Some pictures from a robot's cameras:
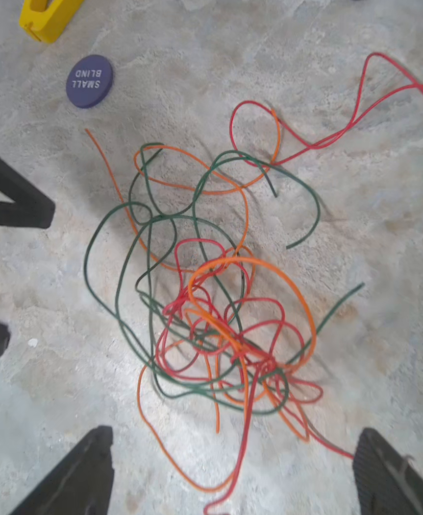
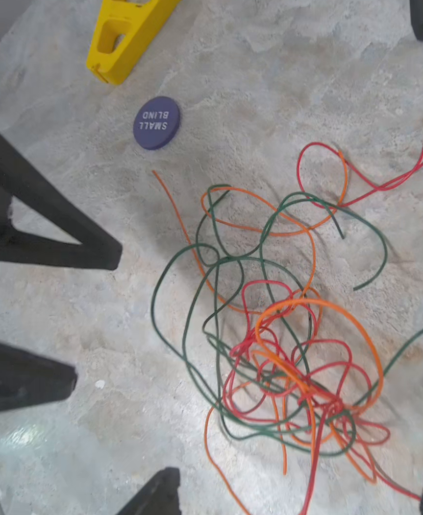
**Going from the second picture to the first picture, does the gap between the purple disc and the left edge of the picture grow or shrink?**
Shrink

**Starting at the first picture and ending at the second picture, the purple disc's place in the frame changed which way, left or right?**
Right

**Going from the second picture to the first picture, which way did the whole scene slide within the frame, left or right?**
Left

